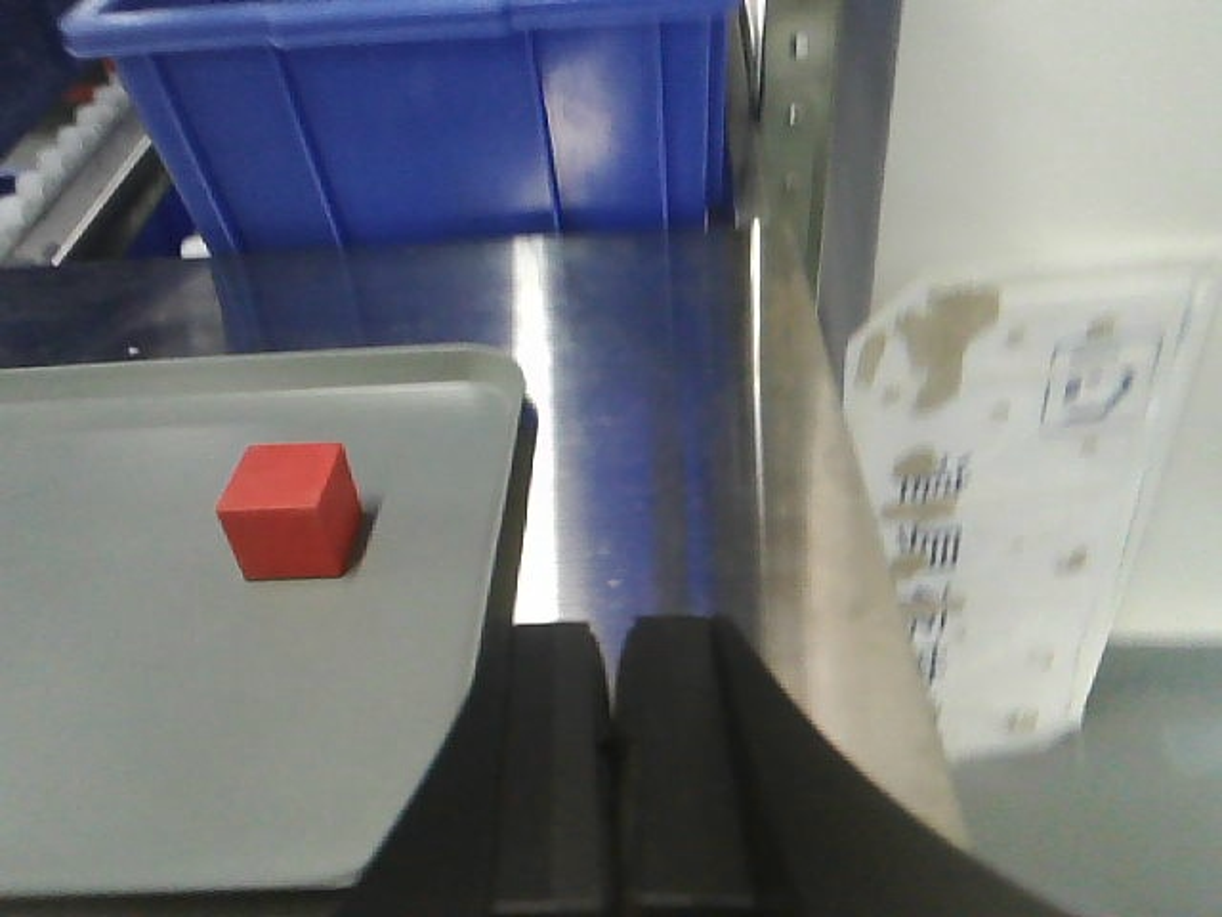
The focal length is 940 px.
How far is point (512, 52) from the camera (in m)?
0.48
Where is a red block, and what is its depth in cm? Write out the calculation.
Pixel: (289, 509)
Edges: (218, 513), (361, 508)
Apparent span = √((361 − 218)² + (513 − 508)²) = 143 px
Real span ≈ 5.2 cm
Depth = focal length × real span ÷ apparent span = 940 × 5.2 ÷ 143 = 34.2 cm
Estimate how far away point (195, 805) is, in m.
0.28
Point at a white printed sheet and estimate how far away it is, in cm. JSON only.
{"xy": [1032, 497], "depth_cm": 91.8}
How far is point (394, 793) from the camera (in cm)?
27.0
